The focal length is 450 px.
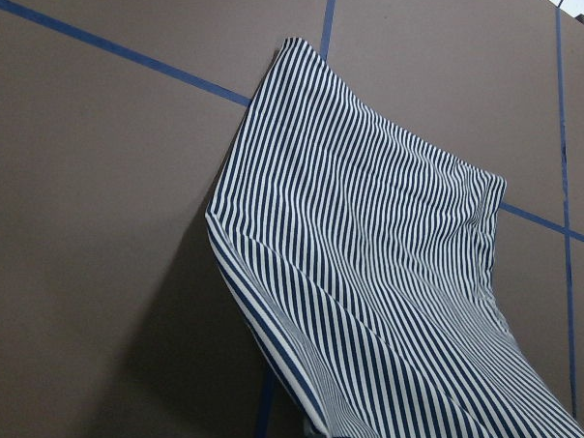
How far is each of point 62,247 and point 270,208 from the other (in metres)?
0.168

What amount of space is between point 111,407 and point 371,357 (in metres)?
0.199

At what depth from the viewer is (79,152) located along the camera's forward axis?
353 mm

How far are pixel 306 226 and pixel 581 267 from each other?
1.387ft

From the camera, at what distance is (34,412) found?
0.301 meters

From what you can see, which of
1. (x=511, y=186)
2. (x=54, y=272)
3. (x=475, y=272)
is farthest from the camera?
(x=511, y=186)

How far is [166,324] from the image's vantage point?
350 millimetres

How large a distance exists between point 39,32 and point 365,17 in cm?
34.4

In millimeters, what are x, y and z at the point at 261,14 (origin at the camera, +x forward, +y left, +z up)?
(463, 31, 209)

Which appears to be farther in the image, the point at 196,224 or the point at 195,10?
the point at 195,10

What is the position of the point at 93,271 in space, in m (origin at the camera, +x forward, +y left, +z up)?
(0.337, 0.148, -0.039)

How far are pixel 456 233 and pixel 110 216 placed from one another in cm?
35.5

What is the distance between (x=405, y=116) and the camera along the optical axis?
1.698 ft

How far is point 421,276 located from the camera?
1.507 ft

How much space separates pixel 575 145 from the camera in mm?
659

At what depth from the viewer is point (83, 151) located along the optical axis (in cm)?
35.5

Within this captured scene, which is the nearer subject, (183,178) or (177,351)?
(177,351)

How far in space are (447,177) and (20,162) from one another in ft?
1.370

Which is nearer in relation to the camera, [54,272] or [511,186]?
[54,272]

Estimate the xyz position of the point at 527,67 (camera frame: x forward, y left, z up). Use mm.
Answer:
(652, -344, 222)

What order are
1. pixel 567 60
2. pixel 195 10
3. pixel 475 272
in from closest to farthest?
pixel 195 10 < pixel 475 272 < pixel 567 60

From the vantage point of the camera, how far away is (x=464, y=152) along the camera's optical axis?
0.548 metres

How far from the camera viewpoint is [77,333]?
0.323 meters
